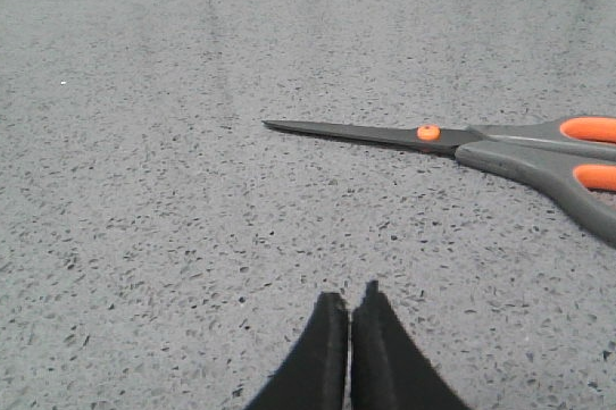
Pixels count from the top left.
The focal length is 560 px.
tool tip to the scissors @ 533,151 along axis:
4.7in
the scissors @ 533,151 horizontal offset from tool tip:
right: 3.0in
